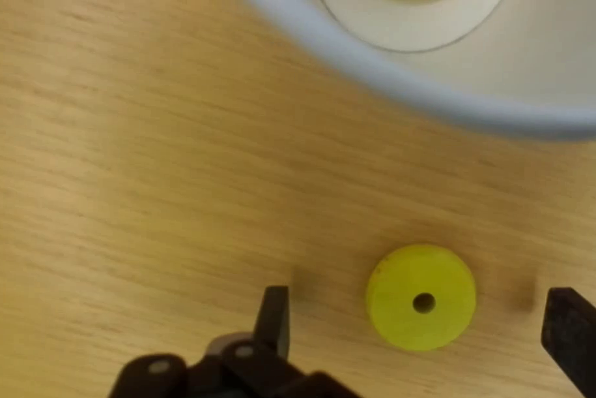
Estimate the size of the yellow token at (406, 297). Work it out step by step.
True span ≈ 3.6 cm
Edges: (366, 297), (475, 297)
Span in the image = 475 − 366 = 109 px
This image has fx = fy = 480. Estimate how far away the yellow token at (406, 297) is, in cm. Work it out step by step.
Depth = focal length × true span ÷ span in the image = 480 × 3.6 ÷ 109 = 15.9 cm
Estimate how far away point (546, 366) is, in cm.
17.6
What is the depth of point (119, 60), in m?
0.148
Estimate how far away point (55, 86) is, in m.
0.150
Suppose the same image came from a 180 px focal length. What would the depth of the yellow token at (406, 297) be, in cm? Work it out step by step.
Depth = focal length × true span ÷ span in the image = 180 × 3.6 ÷ 109 = 5.9 cm
